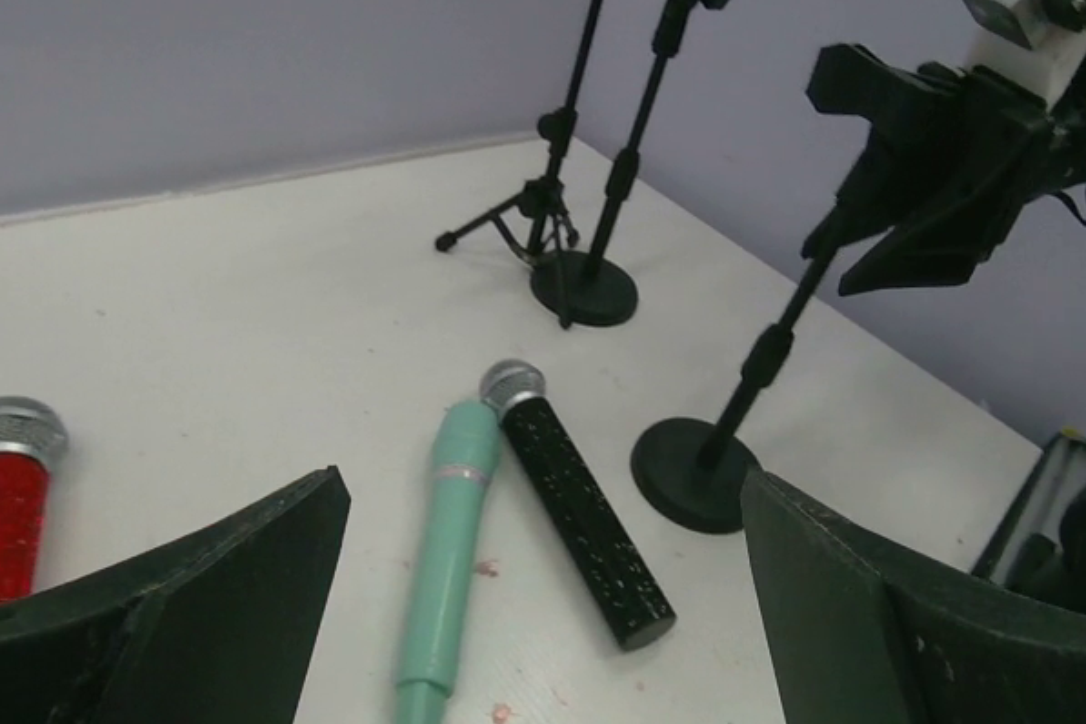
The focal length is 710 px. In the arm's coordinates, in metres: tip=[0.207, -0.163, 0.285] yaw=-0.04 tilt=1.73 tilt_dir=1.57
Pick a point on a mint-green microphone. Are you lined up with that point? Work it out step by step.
Mint-green microphone: at (464, 457)
Where the gripper would land, going straight down: below the image
Gap right in the image ≈ -0.007 m
Gap up in the image ≈ 0.227 m
Image right, in the arm's axes = (cos(yaw), sin(yaw)) = (cos(-0.04), sin(-0.04)) = (0.999, -0.040)
Image up, in the arm's axes = (-sin(yaw), cos(yaw)) = (0.040, 0.999)
Move = gap right × image right + gap up × image up = -0.007 × (0.999, -0.040) + 0.227 × (0.040, 0.999) = (0.002, 0.227) m
Target = tip + move = (0.207, -0.163) + (0.002, 0.227) = (0.209, 0.064) m
Length of the move = √(0.002² + 0.227²) = 0.227 m
Lined up (within 0.02 m)? 0.227 ≥ 0.02, so no
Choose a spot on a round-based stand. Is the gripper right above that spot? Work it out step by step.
Round-based stand: at (699, 497)
Where the gripper would land, going straight down: below the image
Gap right in the image ≈ 0.169 m
Gap up in the image ≈ 0.254 m
Image right, in the arm's axes = (cos(yaw), sin(yaw)) = (cos(-0.04), sin(-0.04)) = (0.999, -0.040)
Image up, in the arm's axes = (-sin(yaw), cos(yaw)) = (0.040, 0.999)
Move = gap right × image right + gap up × image up = 0.169 × (0.999, -0.040) + 0.254 × (0.040, 0.999) = (0.179, 0.247) m
Target = tip + move = (0.207, -0.163) + (0.179, 0.247) = (0.386, 0.084) m
Length of the move = √(0.179² + 0.247²) = 0.305 m
Lined up (within 0.02 m)? 0.305 ≥ 0.02, so no
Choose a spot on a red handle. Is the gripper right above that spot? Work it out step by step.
Red handle: at (15, 479)
Where the gripper would land, going straight down: below the image
Gap right in the image ≈ -0.235 m
Gap up in the image ≈ 0.154 m
Image right, in the arm's axes = (cos(yaw), sin(yaw)) = (cos(-0.04), sin(-0.04)) = (0.999, -0.040)
Image up, in the arm's axes = (-sin(yaw), cos(yaw)) = (0.040, 0.999)
Move = gap right × image right + gap up × image up = -0.235 × (0.999, -0.040) + 0.154 × (0.040, 0.999) = (-0.229, 0.163) m
Target = tip + move = (0.207, -0.163) + (-0.229, 0.163) = (-0.022, 0.000) m
Length of the move = √((-0.229)² + 0.163²) = 0.281 m
Lined up (within 0.02 m)? 0.281 ≥ 0.02, so no
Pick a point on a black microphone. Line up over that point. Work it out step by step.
Black microphone: at (626, 592)
Where the gripper would land, going straight down: below the image
Gap right in the image ≈ 0.101 m
Gap up in the image ≈ 0.150 m
Image right, in the arm's axes = (cos(yaw), sin(yaw)) = (cos(-0.04), sin(-0.04)) = (0.999, -0.040)
Image up, in the arm's axes = (-sin(yaw), cos(yaw)) = (0.040, 0.999)
Move = gap right × image right + gap up × image up = 0.101 × (0.999, -0.040) + 0.150 × (0.040, 0.999) = (0.107, 0.146) m
Target = tip + move = (0.207, -0.163) + (0.107, 0.146) = (0.314, -0.017) m
Length of the move = √(0.107² + 0.146²) = 0.181 m
Lined up before the move (within 0.02 m)? 0.181 ≥ 0.02, so no
